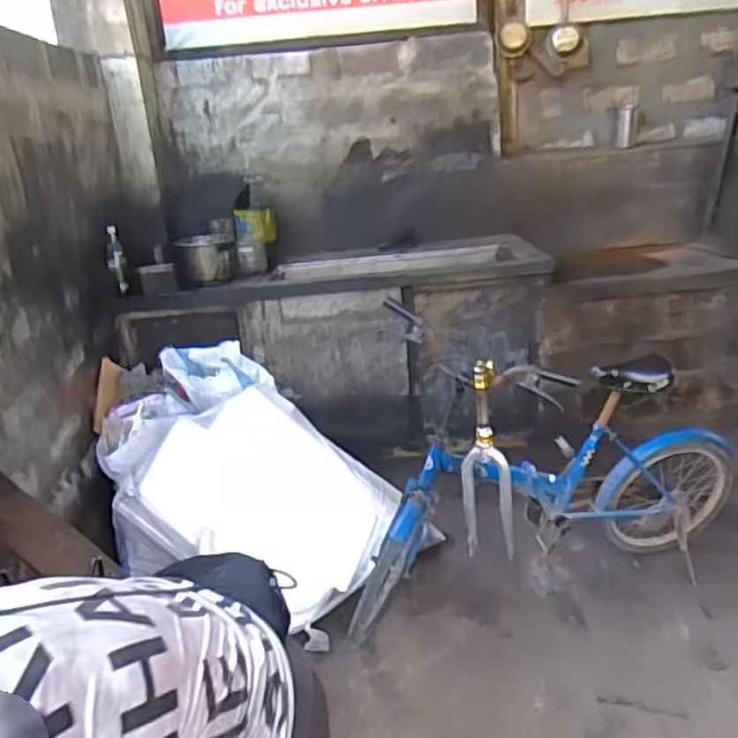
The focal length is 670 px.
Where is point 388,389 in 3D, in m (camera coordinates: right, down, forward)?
(0.088, 0.092, 2.989)

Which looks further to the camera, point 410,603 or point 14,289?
point 410,603

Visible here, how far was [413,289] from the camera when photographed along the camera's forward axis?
9.640ft

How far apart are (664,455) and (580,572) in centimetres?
49.3

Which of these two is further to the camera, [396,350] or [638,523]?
[396,350]

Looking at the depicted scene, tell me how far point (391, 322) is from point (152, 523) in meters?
1.317

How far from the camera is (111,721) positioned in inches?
25.27

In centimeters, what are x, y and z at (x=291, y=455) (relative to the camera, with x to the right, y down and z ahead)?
(-27.0, 30.4, 234.2)

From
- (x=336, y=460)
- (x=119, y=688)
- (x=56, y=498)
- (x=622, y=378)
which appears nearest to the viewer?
(x=119, y=688)

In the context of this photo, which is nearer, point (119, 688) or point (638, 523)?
point (119, 688)

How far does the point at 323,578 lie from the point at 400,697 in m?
0.502

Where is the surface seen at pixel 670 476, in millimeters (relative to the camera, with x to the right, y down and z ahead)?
(999, 355, 2223)

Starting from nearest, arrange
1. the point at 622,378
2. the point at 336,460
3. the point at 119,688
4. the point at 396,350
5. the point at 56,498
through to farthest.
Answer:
1. the point at 119,688
2. the point at 622,378
3. the point at 56,498
4. the point at 336,460
5. the point at 396,350

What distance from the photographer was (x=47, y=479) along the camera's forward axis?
2.068 metres

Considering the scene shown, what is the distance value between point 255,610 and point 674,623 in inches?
63.68

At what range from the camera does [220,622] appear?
85.6 centimetres

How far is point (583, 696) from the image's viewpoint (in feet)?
6.107

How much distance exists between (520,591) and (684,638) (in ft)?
1.638

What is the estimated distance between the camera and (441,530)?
103.20 inches

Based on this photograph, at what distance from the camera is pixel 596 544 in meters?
2.346

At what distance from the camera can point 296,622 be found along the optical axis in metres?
2.112

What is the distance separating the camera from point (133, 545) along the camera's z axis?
2215 millimetres

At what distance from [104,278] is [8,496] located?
1.327 m
